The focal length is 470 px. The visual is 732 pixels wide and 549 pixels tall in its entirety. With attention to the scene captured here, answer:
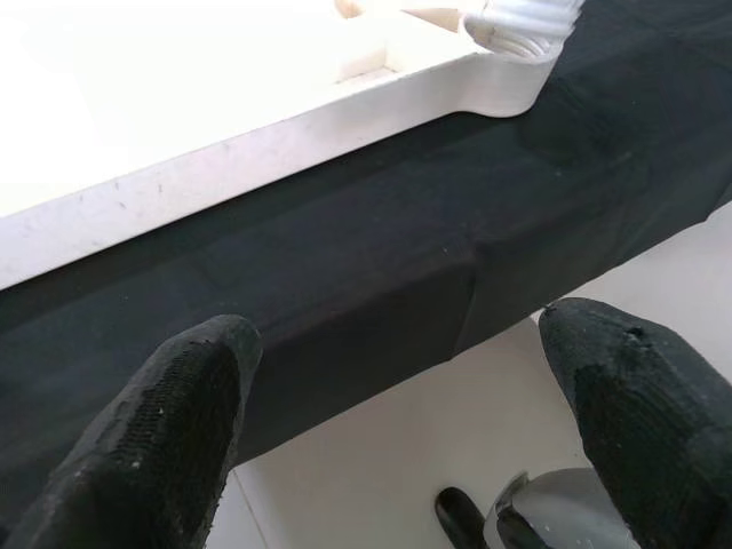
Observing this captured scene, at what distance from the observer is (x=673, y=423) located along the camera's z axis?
2.46 inches

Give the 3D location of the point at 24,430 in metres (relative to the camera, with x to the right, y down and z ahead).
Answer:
(-0.124, 0.056, 0.168)

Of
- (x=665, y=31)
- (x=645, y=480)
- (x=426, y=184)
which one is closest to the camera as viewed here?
(x=645, y=480)

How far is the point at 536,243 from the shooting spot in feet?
0.79

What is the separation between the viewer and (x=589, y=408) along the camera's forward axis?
0.266 feet

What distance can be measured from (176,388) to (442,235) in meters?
0.17

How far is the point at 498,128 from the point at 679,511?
236 mm

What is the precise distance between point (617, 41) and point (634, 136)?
9.6cm

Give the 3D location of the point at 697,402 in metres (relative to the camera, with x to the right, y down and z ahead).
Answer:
(0.043, 0.017, 0.062)

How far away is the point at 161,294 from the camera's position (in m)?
0.20

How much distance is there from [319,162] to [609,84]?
7.78 inches

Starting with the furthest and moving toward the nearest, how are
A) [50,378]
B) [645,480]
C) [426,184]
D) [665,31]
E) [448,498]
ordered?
[448,498] → [665,31] → [426,184] → [50,378] → [645,480]

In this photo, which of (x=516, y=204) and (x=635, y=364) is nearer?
(x=635, y=364)

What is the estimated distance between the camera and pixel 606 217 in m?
0.26

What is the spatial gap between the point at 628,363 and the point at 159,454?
0.226 ft

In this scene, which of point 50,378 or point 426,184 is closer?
point 50,378

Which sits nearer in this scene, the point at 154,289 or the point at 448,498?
the point at 154,289

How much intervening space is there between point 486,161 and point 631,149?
89 millimetres

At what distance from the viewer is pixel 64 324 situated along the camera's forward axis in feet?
0.61

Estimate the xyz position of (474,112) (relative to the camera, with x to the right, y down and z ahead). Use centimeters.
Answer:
(5.9, -9.2, 27.1)

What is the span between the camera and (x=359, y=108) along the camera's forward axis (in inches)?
8.94

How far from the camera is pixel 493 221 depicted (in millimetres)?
234

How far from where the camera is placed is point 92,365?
181 mm
